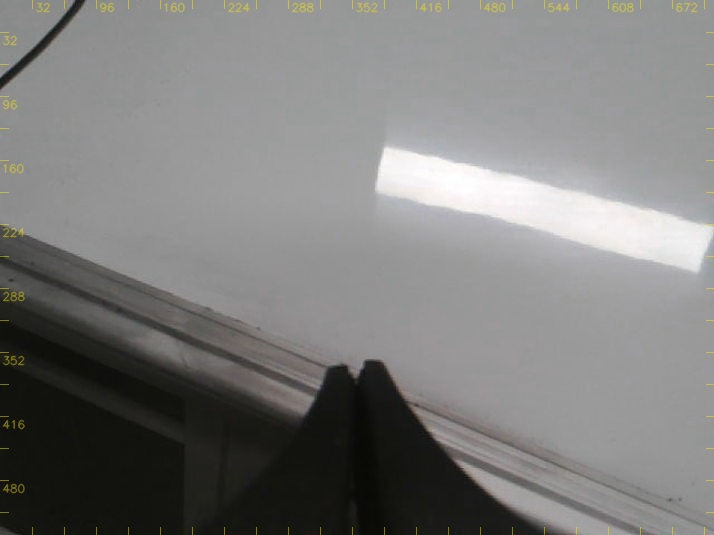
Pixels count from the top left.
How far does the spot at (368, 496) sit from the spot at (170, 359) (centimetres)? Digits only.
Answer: 9.7
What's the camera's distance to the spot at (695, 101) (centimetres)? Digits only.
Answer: 19.5
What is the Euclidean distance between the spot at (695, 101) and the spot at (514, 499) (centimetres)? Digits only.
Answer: 15.1
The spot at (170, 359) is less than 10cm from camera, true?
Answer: No
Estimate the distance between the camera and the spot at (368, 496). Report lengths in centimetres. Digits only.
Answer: 8.4
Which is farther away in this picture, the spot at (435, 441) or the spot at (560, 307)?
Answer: spot at (560, 307)
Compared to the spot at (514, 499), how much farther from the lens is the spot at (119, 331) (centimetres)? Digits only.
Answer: 2.7
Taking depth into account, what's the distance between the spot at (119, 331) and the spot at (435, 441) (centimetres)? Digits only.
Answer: 11.9
